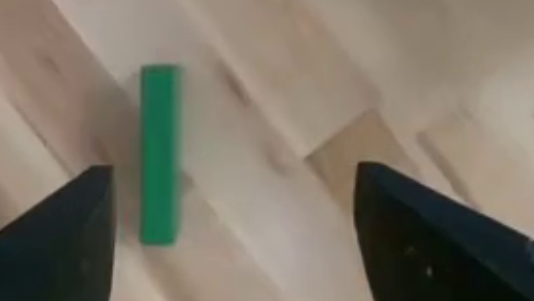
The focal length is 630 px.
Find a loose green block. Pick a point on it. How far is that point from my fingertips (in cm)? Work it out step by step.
Where the fingertips would meet: at (244, 189), depth ≈ 10.9 cm
Loose green block: at (162, 181), depth ≈ 26.9 cm
Forward = object depth - fingertip depth = 26.9 - 10.9 = 16.0 cm
Right of the fingertips ≈ -1.9 cm
Down from the fingertips ≈ 2.4 cm
Distance = √(forward² + right² + down²) = √(16.0² + (-1.9)² + 2.4²) = 16.3 cm
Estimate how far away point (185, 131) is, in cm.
28.8
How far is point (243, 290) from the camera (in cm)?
29.1
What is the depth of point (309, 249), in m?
0.288
